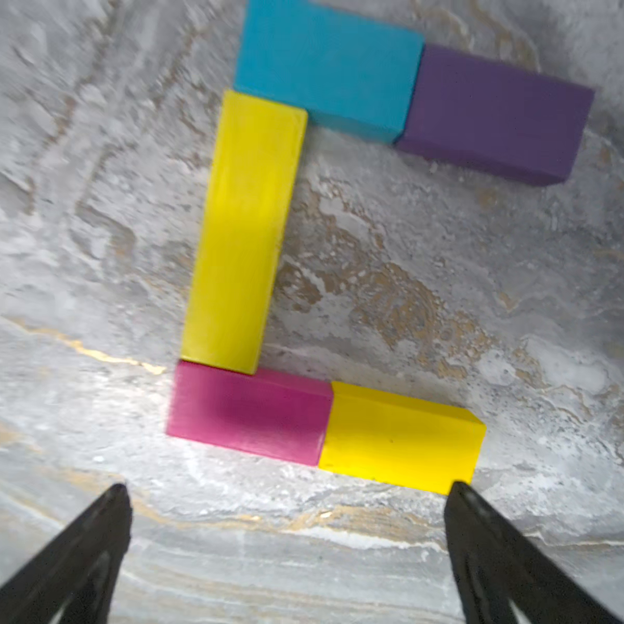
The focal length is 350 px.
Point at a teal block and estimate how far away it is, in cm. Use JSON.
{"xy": [327, 70], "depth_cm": 11.8}
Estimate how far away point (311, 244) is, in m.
0.141
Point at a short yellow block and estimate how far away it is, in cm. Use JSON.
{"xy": [400, 437], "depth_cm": 13.6}
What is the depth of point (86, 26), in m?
0.128
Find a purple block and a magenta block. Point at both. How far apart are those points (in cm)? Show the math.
Purple block: pixel (495, 113), depth ~ 12.2 cm
Magenta block: pixel (246, 414), depth ~ 13.2 cm
Offset in the image plane ~ 13.4 cm
Depth offset = 13.2 - 12.2 = 1.0 cm
Straight-line distance = sqrt(offset in the image plane**2 + depth offset**2) = sqrt(13.4**2 + 1.0**2) = 13.4 cm
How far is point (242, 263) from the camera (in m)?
0.125
